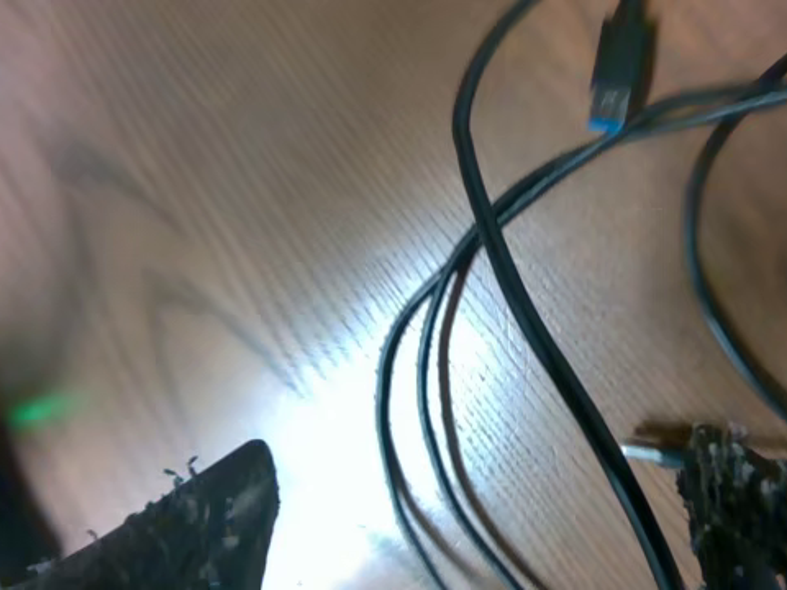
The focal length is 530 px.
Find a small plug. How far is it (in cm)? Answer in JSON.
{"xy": [622, 76], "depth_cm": 18.9}
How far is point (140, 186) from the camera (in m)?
0.27
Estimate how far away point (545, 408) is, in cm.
21.4
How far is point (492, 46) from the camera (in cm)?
21.0
